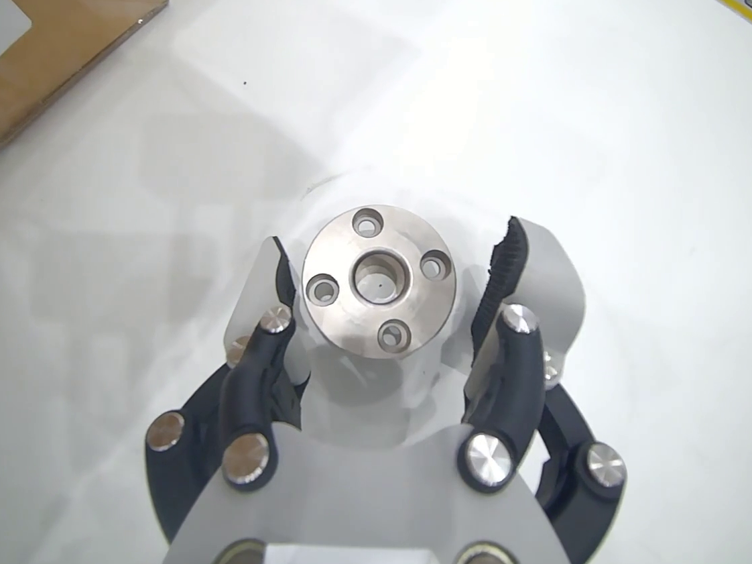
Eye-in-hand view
Give your best guess for how wide the flange is.
2.0 inches.

Which is the more faraway one, the flange or the table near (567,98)?
The table.

Compute the norm of the vector from the table to the flange near (409,308).
6.4 inches.

